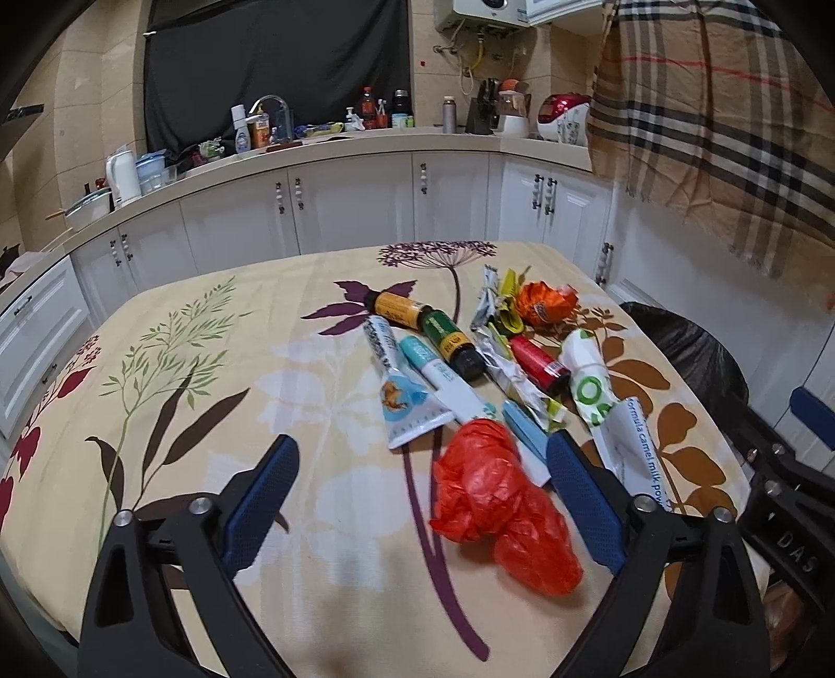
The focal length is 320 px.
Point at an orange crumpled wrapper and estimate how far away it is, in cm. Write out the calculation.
Location: (545, 301)
Edge pixels: (546, 283), (546, 328)
Apparent size = 328 - 283 = 45 px
Actual size ~ 4.0 cm
Distance from the camera = focal length * actual size / apparent size = 320 * 4.0 / 45 = 28.4 cm
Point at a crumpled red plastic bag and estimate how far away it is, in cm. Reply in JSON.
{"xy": [496, 495], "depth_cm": 11.9}
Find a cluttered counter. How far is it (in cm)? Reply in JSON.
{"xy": [261, 142], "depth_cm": 119.7}
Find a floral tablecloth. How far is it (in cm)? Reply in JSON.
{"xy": [261, 396], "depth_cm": 22.3}
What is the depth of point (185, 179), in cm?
77.4
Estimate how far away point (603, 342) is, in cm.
26.4
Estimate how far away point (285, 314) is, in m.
0.316
